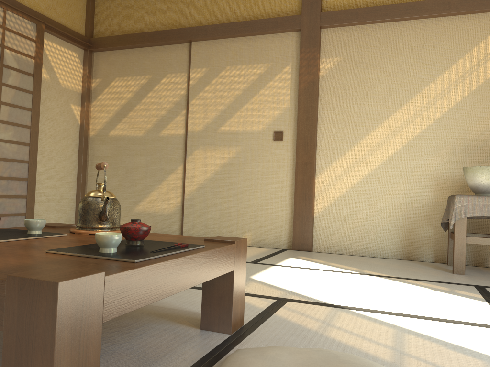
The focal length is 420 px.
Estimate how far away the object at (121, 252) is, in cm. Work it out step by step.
Edge pixels: (46, 250), (189, 250)
True size ≈ 44.6 cm
Size in pixels = 189 - 46 = 143 px
Distance from the camera = focal length * true size / size in pixels = 420 * 44.6 / 143 = 131.0 cm
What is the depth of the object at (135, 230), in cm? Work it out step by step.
Edge pixels: (119, 229), (150, 229)
True size ≈ 10.1 cm
Size in pixels = 150 - 119 = 31 px
Distance from the camera = focal length * true size / size in pixels = 420 * 10.1 / 31 = 136.8 cm
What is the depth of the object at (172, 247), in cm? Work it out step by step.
Edge pixels: (150, 251), (188, 244)
True size ≈ 11.9 cm
Size in pixels = sqrt((188 - 150)^2 + (251 - 244)^2) = 39 px
Distance from the camera = focal length * true size / size in pixels = 420 * 11.9 / 39 = 128.2 cm
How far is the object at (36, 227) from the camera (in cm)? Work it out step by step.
Edge pixels: (24, 223), (45, 223)
True size ≈ 8.1 cm
Size in pixels = 45 - 24 = 21 px
Distance from the camera = focal length * true size / size in pixels = 420 * 8.1 / 21 = 162.0 cm
